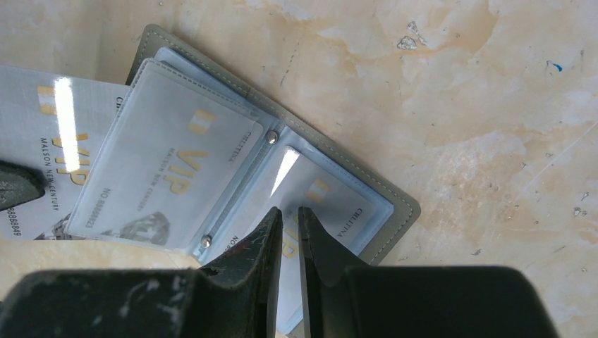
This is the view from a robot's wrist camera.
Prompt: If the picture were rotated 90 degrees to the left, would the white VIP card at [58, 108] sit below or above the silvery credit card at [179, 144]?
Response: below

Prompt: If I tell someone standing where the camera is to look right of the silvery credit card at [179, 144] to find the white VIP card at [58, 108], is that correct advice?
Response: no

